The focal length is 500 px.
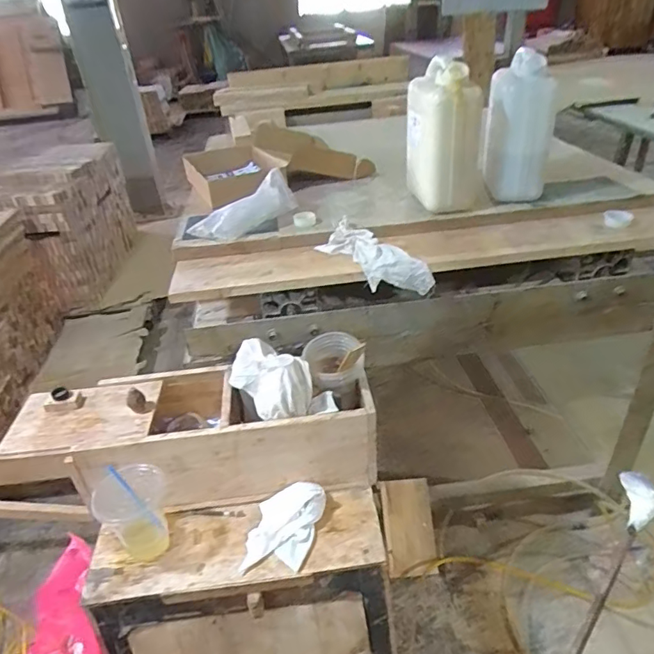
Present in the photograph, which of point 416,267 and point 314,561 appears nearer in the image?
point 314,561

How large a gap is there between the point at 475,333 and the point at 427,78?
551 millimetres

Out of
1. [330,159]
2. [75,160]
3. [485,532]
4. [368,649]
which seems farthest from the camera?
[75,160]

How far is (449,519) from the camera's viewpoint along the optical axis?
4.872ft

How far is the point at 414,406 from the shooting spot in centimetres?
194.2

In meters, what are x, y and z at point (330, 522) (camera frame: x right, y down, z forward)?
(0.006, 0.352, 0.896)

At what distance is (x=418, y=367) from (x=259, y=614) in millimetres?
1353

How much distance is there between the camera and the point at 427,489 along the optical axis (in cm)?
137.5

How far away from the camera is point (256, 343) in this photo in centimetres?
92.3

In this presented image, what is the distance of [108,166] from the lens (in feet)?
7.523

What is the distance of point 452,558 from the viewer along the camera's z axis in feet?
4.579

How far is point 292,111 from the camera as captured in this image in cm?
242.0

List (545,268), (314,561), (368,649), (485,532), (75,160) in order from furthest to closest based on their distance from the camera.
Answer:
1. (75,160)
2. (485,532)
3. (545,268)
4. (368,649)
5. (314,561)

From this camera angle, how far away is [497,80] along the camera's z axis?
3.625 feet

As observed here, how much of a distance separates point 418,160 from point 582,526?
1137 millimetres

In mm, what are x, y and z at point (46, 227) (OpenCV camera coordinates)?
(-1142, -405, 2023)

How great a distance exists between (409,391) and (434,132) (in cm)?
116.8

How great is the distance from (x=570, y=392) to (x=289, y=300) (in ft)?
4.688

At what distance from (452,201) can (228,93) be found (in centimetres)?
162.1

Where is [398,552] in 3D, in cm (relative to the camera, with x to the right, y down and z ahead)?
(18.6, 58.4, 128.8)

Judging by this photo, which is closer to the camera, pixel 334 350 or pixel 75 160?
pixel 334 350

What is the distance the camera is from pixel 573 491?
141.3 centimetres

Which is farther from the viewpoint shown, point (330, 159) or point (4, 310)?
point (4, 310)
